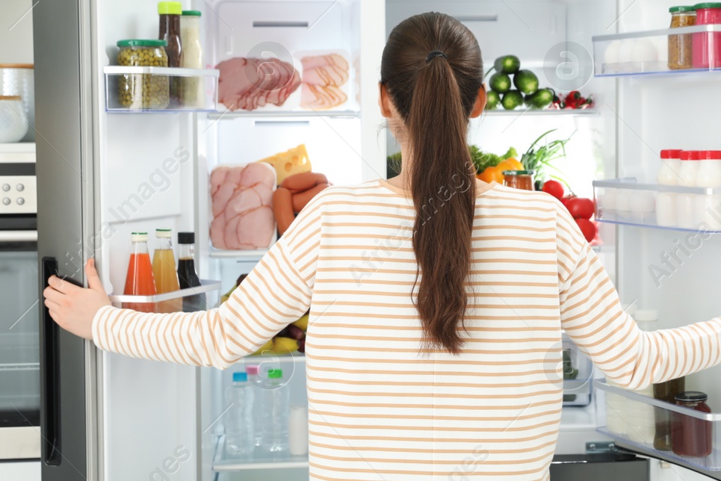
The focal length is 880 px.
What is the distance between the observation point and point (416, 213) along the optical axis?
1.13 m

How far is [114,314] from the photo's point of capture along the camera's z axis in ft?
4.80

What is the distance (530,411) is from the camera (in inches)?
46.0

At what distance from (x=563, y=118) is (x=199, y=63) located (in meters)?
0.99

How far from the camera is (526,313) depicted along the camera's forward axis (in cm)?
116

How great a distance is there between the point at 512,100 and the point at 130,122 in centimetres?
87

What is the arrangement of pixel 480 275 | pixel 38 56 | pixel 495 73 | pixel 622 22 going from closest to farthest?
pixel 480 275, pixel 38 56, pixel 622 22, pixel 495 73

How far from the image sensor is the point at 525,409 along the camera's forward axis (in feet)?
3.82

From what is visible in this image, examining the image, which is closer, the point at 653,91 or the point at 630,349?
the point at 630,349

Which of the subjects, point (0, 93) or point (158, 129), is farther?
point (0, 93)

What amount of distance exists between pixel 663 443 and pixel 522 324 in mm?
720

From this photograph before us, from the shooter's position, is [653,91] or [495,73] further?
[495,73]

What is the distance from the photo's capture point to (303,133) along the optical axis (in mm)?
2272

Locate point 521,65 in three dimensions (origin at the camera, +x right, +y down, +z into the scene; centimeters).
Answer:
(42, -46, 227)

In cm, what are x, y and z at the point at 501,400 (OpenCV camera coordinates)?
(19, 21, 115)

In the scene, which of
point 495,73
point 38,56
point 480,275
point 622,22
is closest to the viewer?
point 480,275

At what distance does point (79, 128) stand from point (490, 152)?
1.10 metres

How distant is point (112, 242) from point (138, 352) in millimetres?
326

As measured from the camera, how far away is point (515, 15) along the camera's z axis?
2.24 metres

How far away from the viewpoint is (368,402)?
117 cm

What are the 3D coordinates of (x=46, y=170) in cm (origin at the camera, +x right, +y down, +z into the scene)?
(-53, -12, 152)

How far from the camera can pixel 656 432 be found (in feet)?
5.61

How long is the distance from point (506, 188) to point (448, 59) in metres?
0.19
